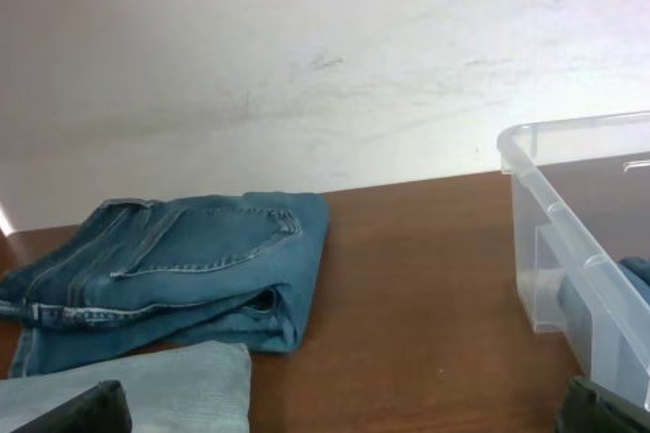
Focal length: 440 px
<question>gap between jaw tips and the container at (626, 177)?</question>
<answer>It measures 34.6 cm.</answer>
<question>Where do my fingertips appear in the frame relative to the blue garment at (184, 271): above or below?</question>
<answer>In the frame, the fingertips are below the blue garment at (184, 271).</answer>
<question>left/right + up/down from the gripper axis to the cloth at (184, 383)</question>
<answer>The alignment correction needed for the cloth at (184, 383) in the gripper's frame is 10.4 cm left and 13.0 cm down.</answer>
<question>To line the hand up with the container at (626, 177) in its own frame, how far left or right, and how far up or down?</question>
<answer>It's 22.0 cm right and 3.2 cm down in the gripper's frame.</answer>
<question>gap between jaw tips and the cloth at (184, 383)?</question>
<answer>It measures 21.9 cm.</answer>
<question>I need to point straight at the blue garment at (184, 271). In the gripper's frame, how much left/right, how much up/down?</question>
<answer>It's 13.8 cm left and 11.2 cm down.</answer>
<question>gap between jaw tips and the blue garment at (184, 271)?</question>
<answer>It measures 31.1 cm.</answer>
